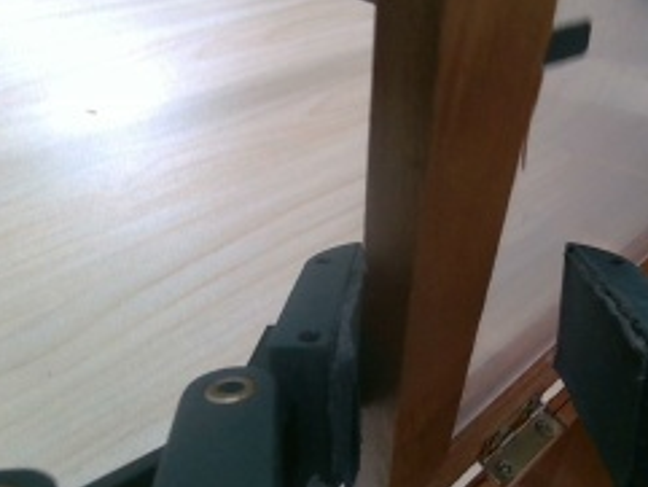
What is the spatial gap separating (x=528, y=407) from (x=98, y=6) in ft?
1.041

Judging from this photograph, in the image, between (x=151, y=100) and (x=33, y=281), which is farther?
(x=151, y=100)

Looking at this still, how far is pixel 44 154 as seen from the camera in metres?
0.256

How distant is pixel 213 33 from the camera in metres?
0.341

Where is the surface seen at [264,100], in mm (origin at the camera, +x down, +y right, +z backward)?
(-71, -28, -302)

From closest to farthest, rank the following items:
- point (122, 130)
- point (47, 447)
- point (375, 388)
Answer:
point (375, 388) → point (47, 447) → point (122, 130)

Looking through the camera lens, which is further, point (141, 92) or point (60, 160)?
point (141, 92)

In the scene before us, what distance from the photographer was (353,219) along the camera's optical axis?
25.1 cm

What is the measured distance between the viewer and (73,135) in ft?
0.877

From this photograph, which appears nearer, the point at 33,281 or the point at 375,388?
the point at 375,388

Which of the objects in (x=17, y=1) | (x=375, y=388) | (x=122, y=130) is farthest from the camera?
(x=17, y=1)

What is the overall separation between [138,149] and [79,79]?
59 mm

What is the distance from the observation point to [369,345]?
7.8 centimetres

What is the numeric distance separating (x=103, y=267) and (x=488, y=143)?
0.187 meters

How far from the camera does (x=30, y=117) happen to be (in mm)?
272

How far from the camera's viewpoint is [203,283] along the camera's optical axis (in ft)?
0.722

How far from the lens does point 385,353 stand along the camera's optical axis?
0.249ft

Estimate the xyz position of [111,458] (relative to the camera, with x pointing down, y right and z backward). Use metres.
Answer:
(0.061, -0.060, -0.174)

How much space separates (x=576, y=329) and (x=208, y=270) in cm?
16.2

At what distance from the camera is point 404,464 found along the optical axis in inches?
3.53

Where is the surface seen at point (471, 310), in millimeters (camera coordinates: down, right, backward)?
(9, 20, -77)

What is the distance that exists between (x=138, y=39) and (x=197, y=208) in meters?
0.131

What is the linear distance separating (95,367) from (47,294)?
3.5 centimetres
